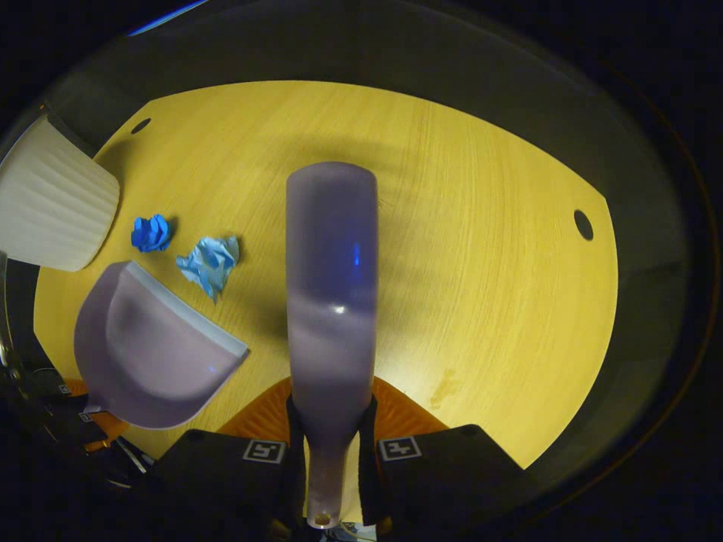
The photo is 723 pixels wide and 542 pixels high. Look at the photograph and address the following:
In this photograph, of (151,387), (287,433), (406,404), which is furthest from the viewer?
(151,387)

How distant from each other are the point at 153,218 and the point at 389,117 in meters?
0.30

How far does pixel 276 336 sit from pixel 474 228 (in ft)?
0.71

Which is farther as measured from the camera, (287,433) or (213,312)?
(213,312)

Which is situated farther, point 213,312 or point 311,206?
point 213,312

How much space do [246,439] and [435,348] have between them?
17.4cm

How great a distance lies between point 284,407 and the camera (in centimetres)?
9.1

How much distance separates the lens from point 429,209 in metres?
0.22

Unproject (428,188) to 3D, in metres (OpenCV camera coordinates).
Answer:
(0.069, -0.092, 0.221)

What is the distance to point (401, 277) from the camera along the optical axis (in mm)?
205

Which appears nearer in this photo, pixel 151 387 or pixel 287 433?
pixel 287 433

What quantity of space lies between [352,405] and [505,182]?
0.29 meters

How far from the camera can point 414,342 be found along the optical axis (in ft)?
0.64

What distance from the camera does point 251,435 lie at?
0.06m

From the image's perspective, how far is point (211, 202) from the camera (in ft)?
0.68

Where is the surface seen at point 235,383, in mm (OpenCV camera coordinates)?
(-114, 122, 181)

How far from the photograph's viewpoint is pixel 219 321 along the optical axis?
190mm

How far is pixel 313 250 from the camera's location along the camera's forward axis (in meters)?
0.09

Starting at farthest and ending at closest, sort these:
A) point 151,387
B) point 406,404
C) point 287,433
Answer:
point 151,387 > point 406,404 > point 287,433

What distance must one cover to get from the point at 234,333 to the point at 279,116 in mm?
293

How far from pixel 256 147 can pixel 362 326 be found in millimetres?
255

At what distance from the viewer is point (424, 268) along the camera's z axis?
20.7cm

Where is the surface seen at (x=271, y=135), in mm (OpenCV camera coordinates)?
(-97, -181, 226)
